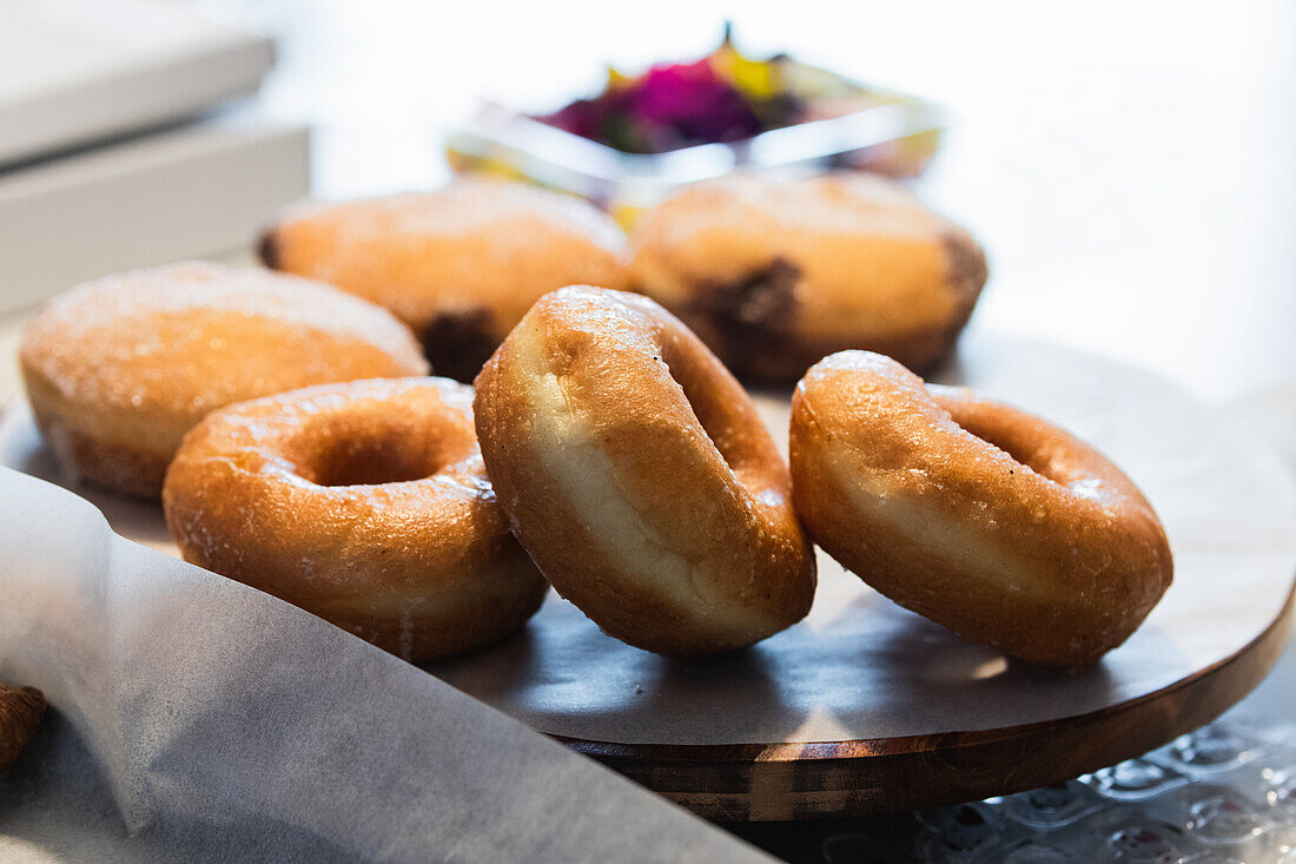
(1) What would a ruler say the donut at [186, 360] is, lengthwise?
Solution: 3.5 in.
